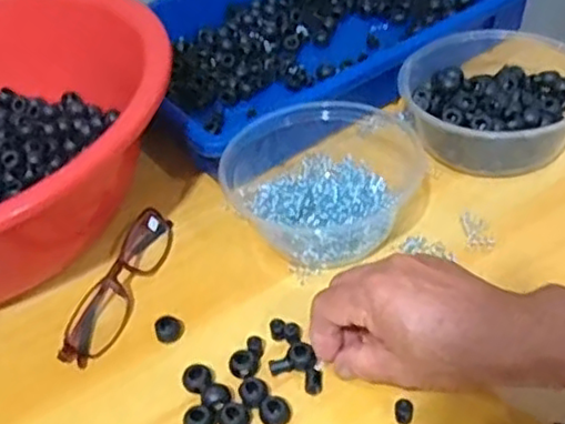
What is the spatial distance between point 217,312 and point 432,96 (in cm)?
23.7

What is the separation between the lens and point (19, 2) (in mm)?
612

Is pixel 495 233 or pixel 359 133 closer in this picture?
pixel 495 233

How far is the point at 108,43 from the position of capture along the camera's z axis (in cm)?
60.4

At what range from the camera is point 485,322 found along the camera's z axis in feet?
1.171

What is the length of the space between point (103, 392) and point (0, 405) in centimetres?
6.3

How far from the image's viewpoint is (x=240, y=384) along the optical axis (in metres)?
0.430

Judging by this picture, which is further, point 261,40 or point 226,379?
point 261,40

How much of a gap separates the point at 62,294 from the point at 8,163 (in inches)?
4.89

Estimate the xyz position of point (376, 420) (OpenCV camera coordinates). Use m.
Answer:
(0.053, 0.118, 0.409)

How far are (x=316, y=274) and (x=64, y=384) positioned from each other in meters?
0.177

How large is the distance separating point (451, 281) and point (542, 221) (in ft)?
0.587

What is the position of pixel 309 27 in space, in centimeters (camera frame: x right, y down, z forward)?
(2.7, -18.5, 72.3)

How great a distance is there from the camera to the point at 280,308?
0.480m

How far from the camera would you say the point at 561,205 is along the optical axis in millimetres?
538

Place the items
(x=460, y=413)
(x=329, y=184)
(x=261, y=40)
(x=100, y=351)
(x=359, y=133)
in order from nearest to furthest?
(x=460, y=413) → (x=100, y=351) → (x=329, y=184) → (x=359, y=133) → (x=261, y=40)

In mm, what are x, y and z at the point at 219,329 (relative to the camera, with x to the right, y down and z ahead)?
(-41, 77, 472)

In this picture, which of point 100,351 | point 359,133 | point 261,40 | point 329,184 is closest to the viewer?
point 100,351

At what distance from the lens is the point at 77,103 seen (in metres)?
0.621

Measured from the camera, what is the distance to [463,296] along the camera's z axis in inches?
14.54

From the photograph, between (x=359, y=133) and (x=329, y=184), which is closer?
(x=329, y=184)

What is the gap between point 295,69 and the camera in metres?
0.677

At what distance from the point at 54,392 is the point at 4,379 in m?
0.035
